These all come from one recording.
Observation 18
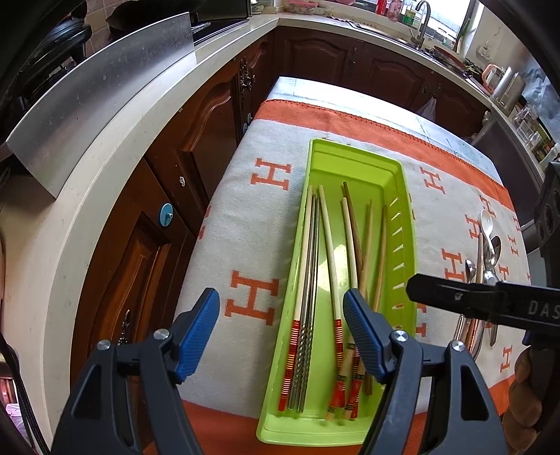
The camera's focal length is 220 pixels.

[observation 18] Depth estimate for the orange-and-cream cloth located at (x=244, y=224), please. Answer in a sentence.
The scene depth at the orange-and-cream cloth located at (x=244, y=224) is 22.9 cm.
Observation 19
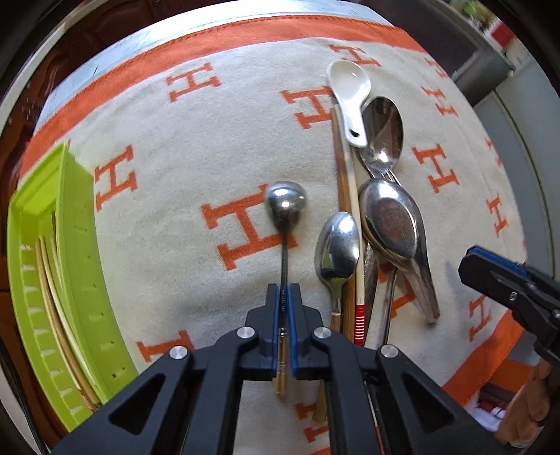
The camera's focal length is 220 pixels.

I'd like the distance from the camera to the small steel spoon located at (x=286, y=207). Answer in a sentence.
The distance between the lens and the small steel spoon located at (x=286, y=207) is 12.9 cm.
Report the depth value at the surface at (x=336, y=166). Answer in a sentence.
The z-distance from the camera to the surface at (x=336, y=166) is 14.2 cm.
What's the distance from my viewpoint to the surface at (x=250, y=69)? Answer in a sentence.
The surface at (x=250, y=69) has a depth from the camera of 15.0 cm.
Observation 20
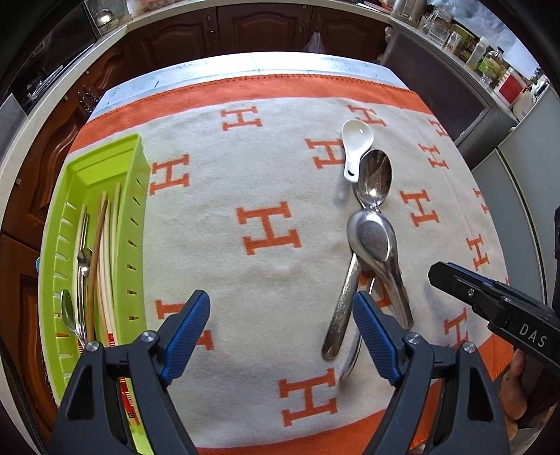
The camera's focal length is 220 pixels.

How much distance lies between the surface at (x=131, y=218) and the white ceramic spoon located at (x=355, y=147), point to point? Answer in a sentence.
The distance from the surface at (x=131, y=218) to the white ceramic spoon located at (x=355, y=147) is 24.3 cm.
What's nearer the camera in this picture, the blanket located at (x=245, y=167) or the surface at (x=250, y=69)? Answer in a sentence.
The nearer to the camera, of the blanket located at (x=245, y=167) and the surface at (x=250, y=69), is the blanket located at (x=245, y=167).
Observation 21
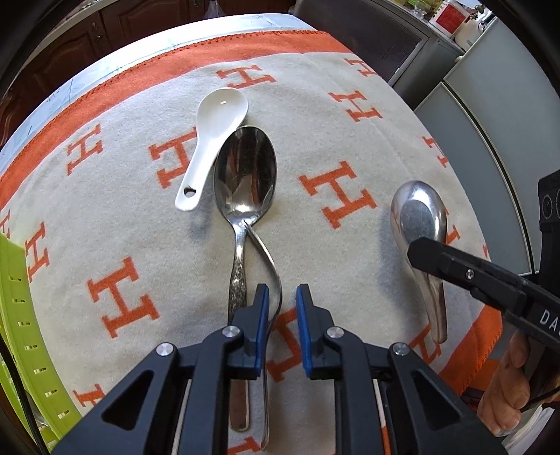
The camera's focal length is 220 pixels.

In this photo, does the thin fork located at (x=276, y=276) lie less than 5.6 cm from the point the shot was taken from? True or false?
False
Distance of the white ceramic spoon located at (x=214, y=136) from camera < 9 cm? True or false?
False
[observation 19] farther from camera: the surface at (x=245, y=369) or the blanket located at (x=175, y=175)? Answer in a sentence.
Comparing the surface at (x=245, y=369) with the blanket located at (x=175, y=175), the object at greater depth is the blanket located at (x=175, y=175).
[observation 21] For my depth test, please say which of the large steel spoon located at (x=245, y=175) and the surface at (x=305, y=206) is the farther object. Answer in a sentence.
Depth comparison of the large steel spoon located at (x=245, y=175) and the surface at (x=305, y=206): the farther is the surface at (x=305, y=206).
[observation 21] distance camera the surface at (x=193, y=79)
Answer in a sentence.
The photo places the surface at (x=193, y=79) at a depth of 16.1 cm.
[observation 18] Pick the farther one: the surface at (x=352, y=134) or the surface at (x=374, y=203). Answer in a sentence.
When the surface at (x=352, y=134) and the surface at (x=374, y=203) are compared by camera distance, the farther is the surface at (x=352, y=134).
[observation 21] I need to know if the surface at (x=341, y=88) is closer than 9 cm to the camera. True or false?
False
